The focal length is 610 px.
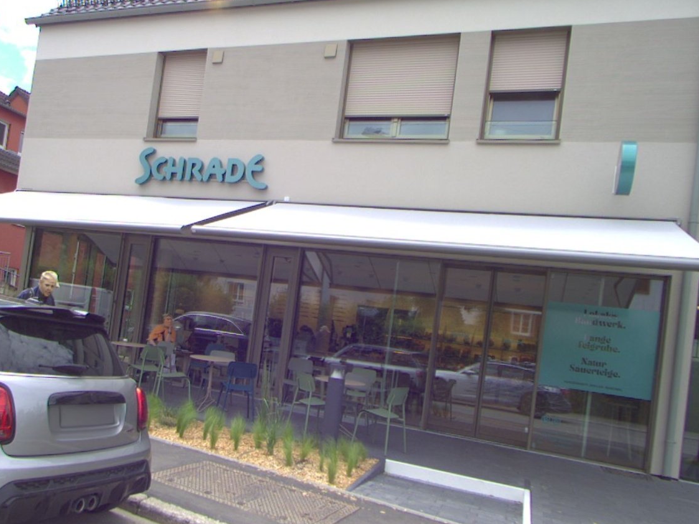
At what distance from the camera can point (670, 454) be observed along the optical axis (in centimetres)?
868

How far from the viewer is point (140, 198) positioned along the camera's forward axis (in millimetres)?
10845

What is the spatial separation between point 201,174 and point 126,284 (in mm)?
2637

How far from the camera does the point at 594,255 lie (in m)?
6.67

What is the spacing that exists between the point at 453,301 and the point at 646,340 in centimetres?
483

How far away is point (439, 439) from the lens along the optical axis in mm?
9125

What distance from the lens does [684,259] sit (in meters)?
6.42

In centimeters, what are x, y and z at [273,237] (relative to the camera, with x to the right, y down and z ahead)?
(-95, -29, 762)

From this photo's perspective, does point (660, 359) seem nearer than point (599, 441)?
Yes

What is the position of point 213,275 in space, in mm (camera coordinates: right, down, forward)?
(-4288, 398, 18909)

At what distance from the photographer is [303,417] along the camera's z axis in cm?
918

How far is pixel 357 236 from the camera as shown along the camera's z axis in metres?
7.69

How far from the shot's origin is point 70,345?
359 centimetres

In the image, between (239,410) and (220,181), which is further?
(220,181)

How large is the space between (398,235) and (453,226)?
48.6 inches

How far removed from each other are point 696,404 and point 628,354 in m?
2.58

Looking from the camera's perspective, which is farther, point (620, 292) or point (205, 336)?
point (620, 292)

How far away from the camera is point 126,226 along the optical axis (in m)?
8.23

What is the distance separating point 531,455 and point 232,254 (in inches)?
297

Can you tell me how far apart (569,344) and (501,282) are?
9.65ft

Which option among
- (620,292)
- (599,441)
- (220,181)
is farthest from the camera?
(620,292)

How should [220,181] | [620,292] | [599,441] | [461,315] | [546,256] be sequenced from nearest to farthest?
1. [546,256]
2. [220,181]
3. [599,441]
4. [620,292]
5. [461,315]

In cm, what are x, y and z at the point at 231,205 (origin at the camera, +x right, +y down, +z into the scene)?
(-201, -92, 1036)
